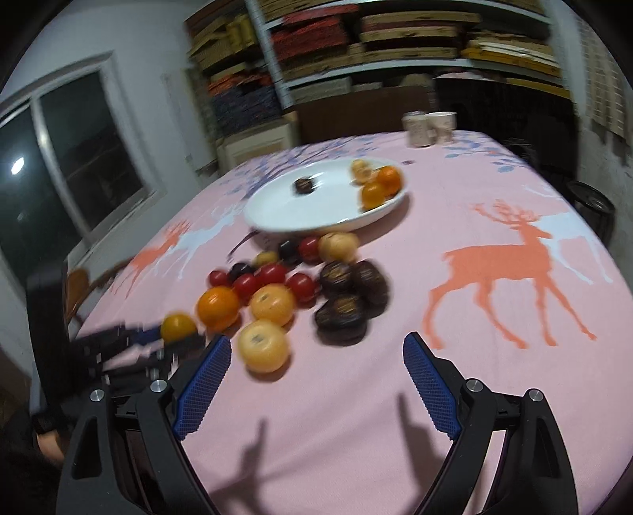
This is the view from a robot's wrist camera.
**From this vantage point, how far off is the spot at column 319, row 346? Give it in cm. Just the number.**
19.5

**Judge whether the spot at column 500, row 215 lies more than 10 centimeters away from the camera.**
Yes.

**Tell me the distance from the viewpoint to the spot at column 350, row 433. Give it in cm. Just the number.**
13.3

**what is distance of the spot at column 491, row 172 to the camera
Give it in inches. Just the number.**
13.5

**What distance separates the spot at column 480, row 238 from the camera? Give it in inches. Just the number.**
9.3

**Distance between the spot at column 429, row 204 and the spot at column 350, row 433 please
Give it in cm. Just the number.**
30.4

